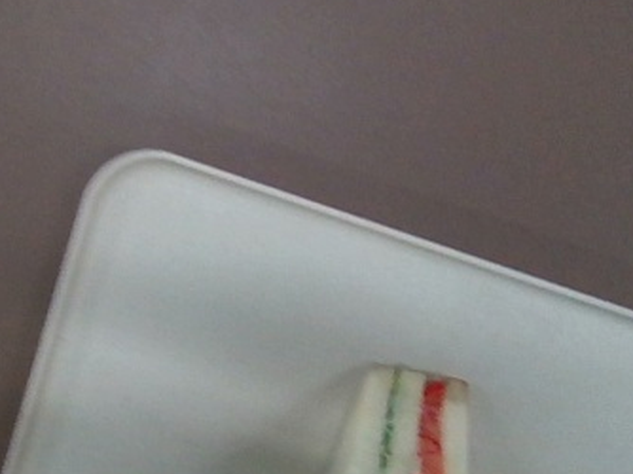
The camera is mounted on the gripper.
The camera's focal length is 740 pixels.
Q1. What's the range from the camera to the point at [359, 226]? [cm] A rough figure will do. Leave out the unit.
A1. 35

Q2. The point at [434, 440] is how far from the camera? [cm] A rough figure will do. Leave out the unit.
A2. 33

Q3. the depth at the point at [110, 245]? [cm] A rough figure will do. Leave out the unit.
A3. 35

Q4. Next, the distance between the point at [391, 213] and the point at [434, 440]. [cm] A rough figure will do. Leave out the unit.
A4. 11

